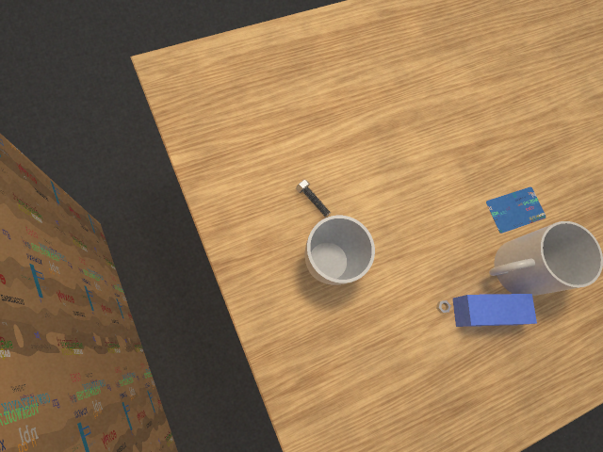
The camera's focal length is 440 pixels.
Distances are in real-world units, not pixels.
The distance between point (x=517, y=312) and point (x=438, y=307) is 10 cm.
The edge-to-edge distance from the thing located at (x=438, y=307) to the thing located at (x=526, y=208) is 14 cm.
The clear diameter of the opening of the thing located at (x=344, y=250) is 8 cm.
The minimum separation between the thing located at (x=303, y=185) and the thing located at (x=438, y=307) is 20 cm.
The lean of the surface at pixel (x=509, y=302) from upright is 90°.
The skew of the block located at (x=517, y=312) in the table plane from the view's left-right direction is 2°.
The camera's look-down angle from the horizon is 73°.
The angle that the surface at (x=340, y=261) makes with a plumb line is 90°.
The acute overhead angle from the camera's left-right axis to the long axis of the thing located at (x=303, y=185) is 49°.
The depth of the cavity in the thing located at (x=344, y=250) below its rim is 8 cm.
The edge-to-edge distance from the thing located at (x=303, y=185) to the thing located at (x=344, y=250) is 3 cm.
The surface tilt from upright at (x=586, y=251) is 0°.
